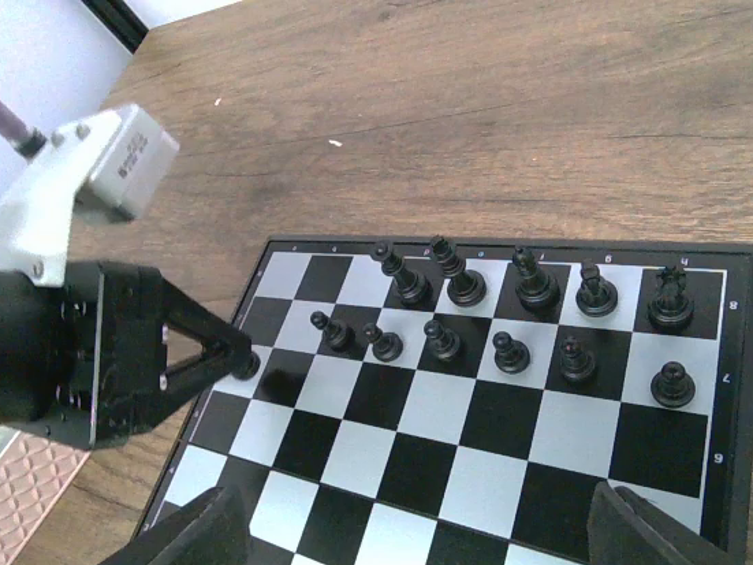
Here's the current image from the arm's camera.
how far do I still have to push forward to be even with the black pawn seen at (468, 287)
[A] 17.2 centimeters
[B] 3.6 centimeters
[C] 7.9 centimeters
[A]
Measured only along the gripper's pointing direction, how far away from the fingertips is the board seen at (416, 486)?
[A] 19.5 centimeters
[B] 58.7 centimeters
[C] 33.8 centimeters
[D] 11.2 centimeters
[D]
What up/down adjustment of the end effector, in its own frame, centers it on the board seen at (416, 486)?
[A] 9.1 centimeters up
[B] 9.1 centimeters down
[B]
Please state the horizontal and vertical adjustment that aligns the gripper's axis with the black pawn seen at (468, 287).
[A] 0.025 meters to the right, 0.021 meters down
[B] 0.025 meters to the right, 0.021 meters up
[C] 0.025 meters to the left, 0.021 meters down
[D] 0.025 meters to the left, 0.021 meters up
[A]
